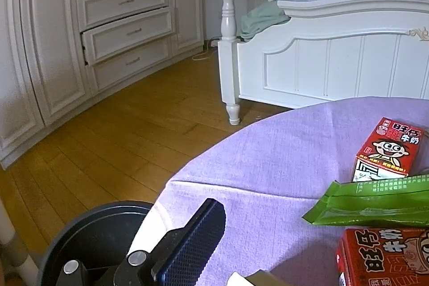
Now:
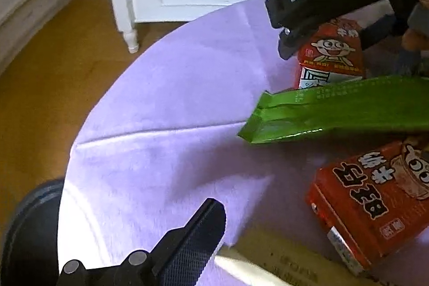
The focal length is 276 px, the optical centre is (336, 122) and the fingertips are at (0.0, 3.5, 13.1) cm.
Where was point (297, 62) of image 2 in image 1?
[356, 156]
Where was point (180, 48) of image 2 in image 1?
[272, 133]
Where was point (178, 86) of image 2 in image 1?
[264, 162]
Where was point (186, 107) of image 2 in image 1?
[267, 179]
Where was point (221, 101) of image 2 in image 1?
[296, 180]
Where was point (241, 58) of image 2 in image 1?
[320, 150]
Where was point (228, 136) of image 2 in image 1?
[295, 207]
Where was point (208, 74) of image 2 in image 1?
[291, 158]
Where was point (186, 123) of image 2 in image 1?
[265, 190]
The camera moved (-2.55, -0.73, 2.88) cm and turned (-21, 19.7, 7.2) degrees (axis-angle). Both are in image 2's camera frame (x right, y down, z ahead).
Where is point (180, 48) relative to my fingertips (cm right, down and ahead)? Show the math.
In image 1: (272, 133)
Lens distortion: too large to triangulate
Depth by eye ~ 15.0 cm
Right of the camera ~ -9.9 cm
Down from the camera ~ -4.7 cm
From the fingertips = (right, down, depth) - fingertips = (-9.9, -4.7, 15.0) - (0.0, 3.5, 13.1) = (-9.9, -8.2, 1.9) cm
Between the fingers? no
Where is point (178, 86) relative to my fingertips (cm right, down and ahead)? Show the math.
In image 1: (264, 162)
Lens distortion: too large to triangulate
Depth by eye ~ 13.0 cm
Right of the camera ~ -8.5 cm
Down from the camera ~ -1.9 cm
From the fingertips = (right, down, depth) - fingertips = (-8.5, -1.9, 13.0) - (0.0, 3.5, 13.1) = (-8.5, -5.4, -0.1) cm
Between the fingers? no
